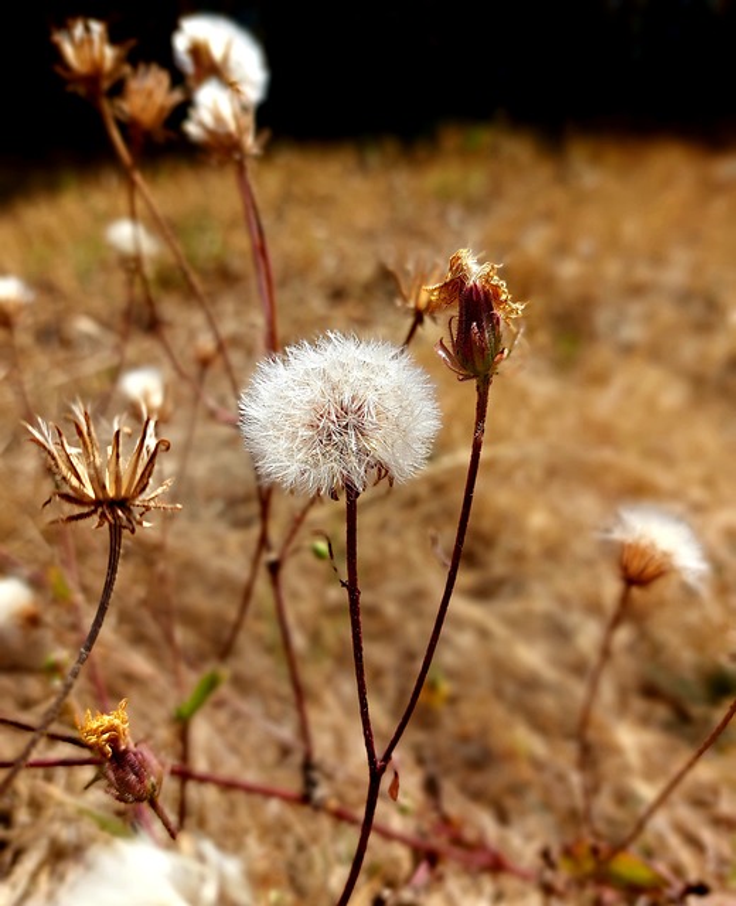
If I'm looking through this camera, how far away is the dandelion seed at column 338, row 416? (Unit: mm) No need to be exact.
Depth: 225 mm.
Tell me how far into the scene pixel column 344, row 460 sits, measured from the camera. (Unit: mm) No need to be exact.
Somewhere near 218 mm.
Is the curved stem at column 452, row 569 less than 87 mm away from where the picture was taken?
no
